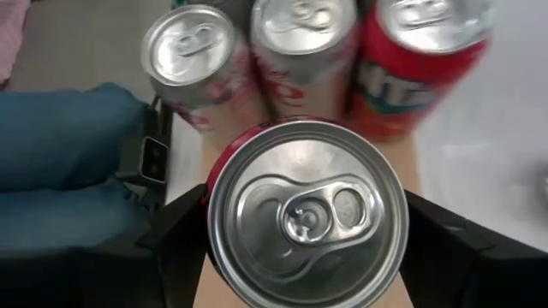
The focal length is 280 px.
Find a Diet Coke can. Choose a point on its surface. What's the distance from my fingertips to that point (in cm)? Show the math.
Where the fingertips would meet: at (299, 201), depth ≈ 10.9 cm
Diet Coke can: at (194, 52), depth ≈ 15.8 cm
Forward = object depth − fingertip depth = 15.8 − 10.9 = 4.9 cm
Right of the fingertips ≈ -5.5 cm
Down from the fingertips ≈ -7.6 cm
Straight-line distance = √(forward² + right² + down²) = √(4.9² + (-5.5)² + (-7.6)²) = 10.6 cm
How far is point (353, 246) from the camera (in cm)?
7.5
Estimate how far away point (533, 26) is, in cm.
29.8
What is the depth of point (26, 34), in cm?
153.0
